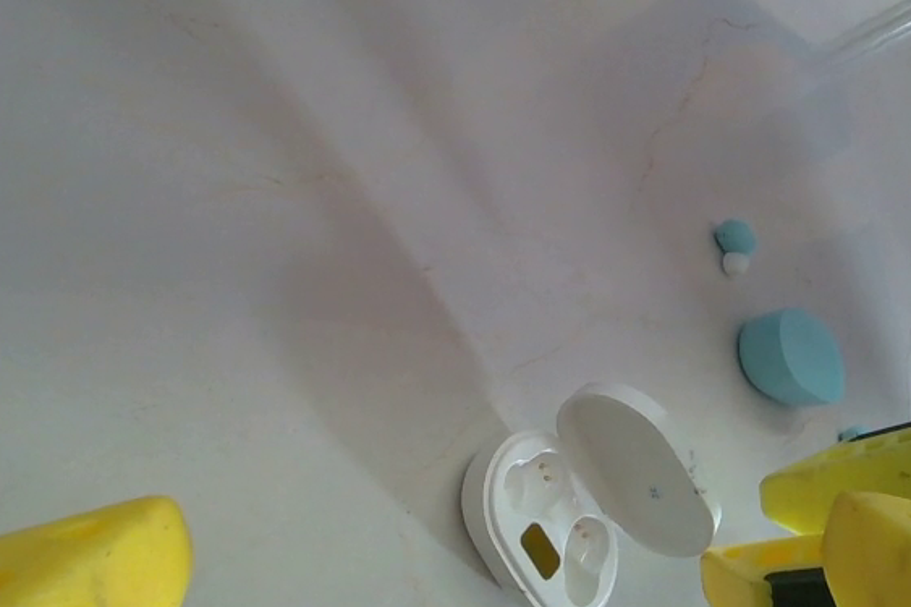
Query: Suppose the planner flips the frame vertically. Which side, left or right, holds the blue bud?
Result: right
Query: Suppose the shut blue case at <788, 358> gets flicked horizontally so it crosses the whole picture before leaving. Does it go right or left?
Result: left
